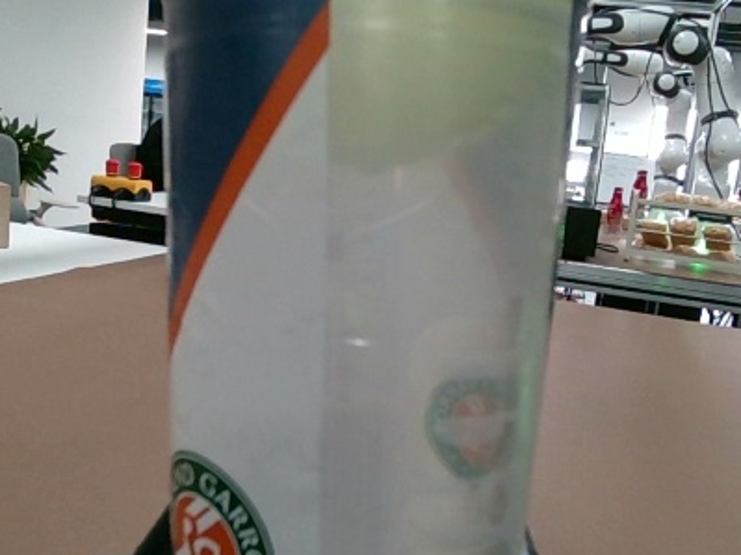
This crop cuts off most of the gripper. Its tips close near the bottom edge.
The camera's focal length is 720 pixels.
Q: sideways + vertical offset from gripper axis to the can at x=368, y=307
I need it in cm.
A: 0.7 right and 6.4 up
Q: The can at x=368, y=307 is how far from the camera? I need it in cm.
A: 9.7
